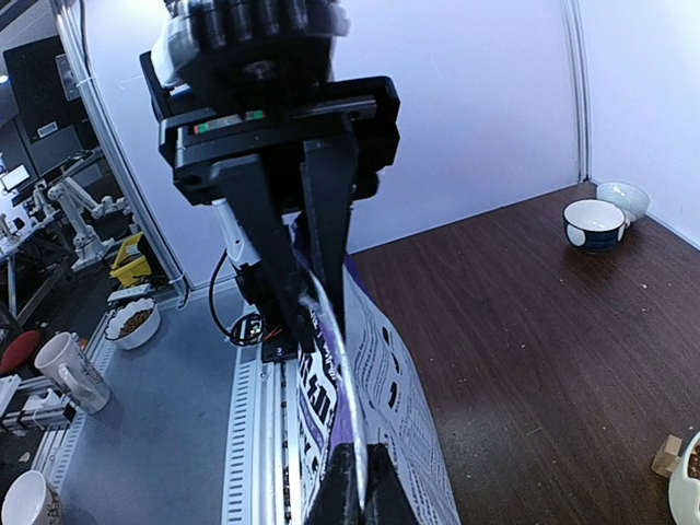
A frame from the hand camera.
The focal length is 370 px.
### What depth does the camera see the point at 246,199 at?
0.132 m

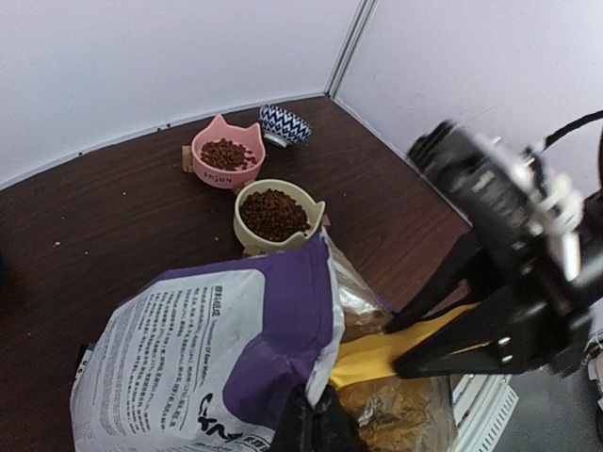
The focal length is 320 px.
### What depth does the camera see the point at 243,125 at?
0.656 m

